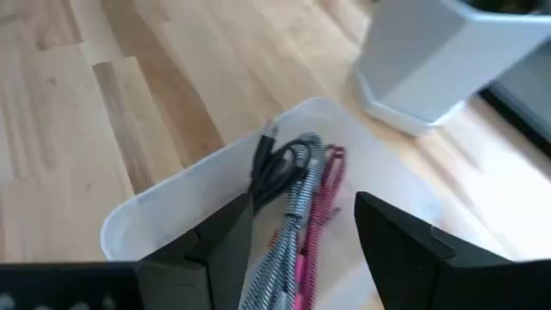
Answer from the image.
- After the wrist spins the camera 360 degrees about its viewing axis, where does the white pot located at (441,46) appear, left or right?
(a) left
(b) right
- b
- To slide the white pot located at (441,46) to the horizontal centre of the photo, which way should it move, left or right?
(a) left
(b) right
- a
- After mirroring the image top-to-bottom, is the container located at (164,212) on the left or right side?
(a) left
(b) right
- a
